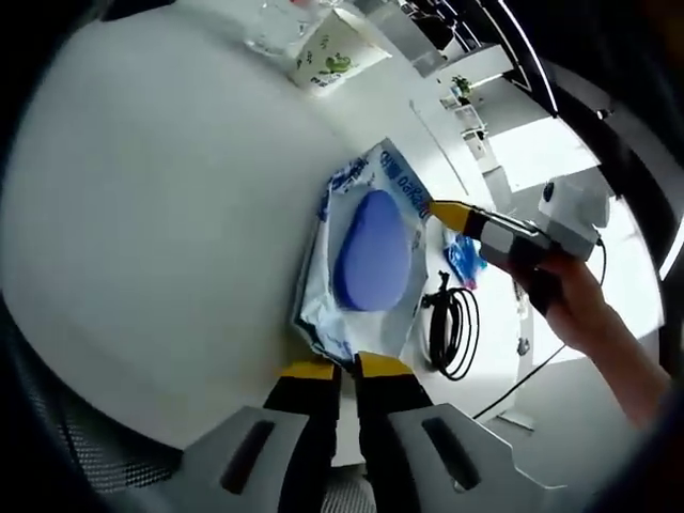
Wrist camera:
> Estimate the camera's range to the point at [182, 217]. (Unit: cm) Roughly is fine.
9 cm
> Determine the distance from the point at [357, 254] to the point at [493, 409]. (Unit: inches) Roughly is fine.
29 in
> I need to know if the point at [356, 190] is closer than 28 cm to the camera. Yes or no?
yes
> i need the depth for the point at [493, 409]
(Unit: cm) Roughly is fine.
48 cm
